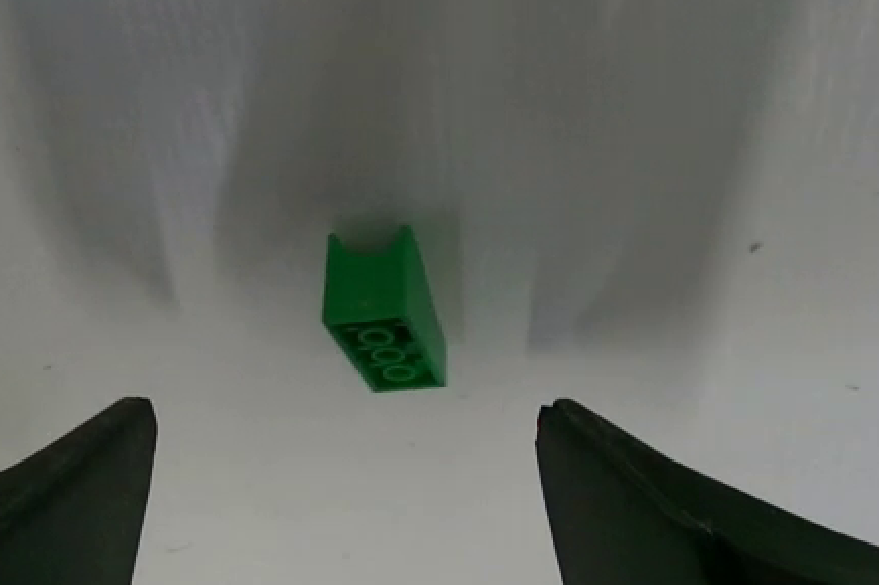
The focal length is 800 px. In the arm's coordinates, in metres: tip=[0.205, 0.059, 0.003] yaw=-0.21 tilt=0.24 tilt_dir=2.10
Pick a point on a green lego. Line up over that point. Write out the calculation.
Green lego: pixel (379, 314)
Where the gripper would land: (351, 375)
Gap right in the picture ≈ 0.005 m
Gap up in the picture ≈ 0.023 m
Picture right, in the arm's axes = (cos(yaw), sin(yaw)) = (cos(-0.21), sin(-0.21)) = (0.978, -0.208)
Picture up, in the arm's axes = (-sin(yaw), cos(yaw)) = (0.208, 0.978)
Move = gap right * picture right + gap up * picture up = 0.005 * (0.978, -0.208) + 0.023 * (0.208, 0.978) = (0.010, 0.021) m
Goal = tip + move = (0.205, 0.059) + (0.010, 0.021) = (0.215, 0.080) m
Distance to move = sqrt(0.010^2 + 0.021^2) = 0.023 m
Already lined up (within 0.02 m)? 0.023 >= 0.02, so no
